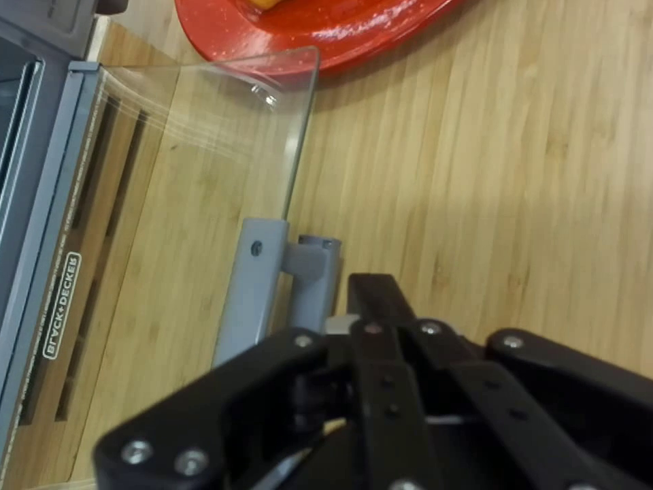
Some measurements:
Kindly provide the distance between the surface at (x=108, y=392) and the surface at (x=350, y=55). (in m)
0.263 m.

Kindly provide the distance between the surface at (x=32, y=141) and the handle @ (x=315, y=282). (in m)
0.206 m.

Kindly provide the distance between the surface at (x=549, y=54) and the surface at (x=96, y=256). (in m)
0.290 m.

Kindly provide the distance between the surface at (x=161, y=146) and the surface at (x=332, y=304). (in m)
0.187 m.

